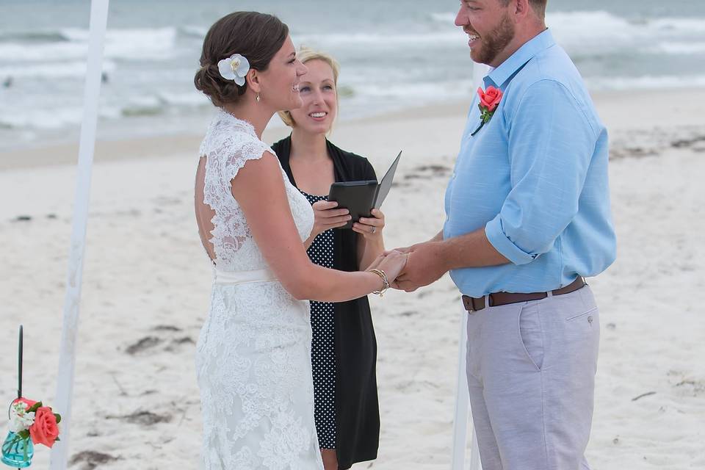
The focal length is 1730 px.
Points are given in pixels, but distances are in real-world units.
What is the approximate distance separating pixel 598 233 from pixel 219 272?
3.85 ft

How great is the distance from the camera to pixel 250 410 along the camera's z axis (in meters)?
5.19

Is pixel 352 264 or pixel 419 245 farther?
pixel 352 264

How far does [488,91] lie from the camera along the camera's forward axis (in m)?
5.12

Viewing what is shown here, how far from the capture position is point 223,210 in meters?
5.06

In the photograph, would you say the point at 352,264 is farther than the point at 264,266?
Yes

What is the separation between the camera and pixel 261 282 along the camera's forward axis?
17.3 ft

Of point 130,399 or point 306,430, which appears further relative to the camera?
point 130,399

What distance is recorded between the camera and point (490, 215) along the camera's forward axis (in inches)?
204

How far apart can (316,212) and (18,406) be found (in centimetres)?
123

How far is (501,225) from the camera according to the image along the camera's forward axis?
495cm

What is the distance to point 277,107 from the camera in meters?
5.34

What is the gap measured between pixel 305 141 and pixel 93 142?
51.4 inches

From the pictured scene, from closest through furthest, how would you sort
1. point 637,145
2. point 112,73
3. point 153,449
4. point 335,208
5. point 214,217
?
point 214,217 → point 335,208 → point 153,449 → point 637,145 → point 112,73

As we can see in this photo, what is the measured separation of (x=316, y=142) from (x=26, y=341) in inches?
218

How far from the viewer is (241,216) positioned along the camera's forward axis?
5.06 metres

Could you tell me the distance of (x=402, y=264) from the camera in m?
5.78

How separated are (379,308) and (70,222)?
210 inches

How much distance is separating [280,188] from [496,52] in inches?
34.0

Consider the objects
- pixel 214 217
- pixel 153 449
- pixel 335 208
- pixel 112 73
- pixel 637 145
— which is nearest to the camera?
pixel 214 217

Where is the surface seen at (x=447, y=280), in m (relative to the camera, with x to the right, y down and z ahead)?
(0.76, 0.37, 13.87)

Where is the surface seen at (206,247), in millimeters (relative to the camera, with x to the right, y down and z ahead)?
(-460, 41, 5461)

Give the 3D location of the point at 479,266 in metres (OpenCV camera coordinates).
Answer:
(0.38, 0.09, 5.19)
